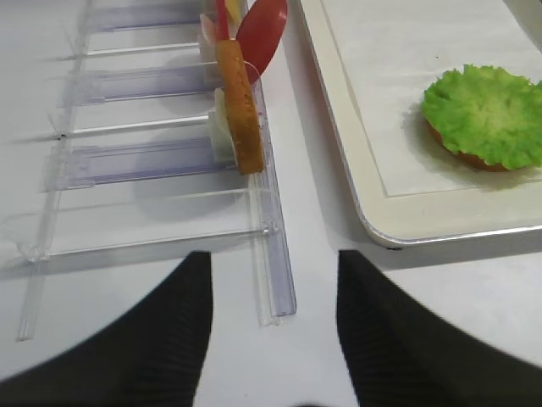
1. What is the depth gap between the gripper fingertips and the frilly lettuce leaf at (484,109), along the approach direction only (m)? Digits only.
0.246
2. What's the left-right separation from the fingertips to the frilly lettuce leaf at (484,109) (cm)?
18.1 right
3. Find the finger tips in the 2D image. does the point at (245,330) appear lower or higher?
lower
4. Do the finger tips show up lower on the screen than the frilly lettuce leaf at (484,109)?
yes
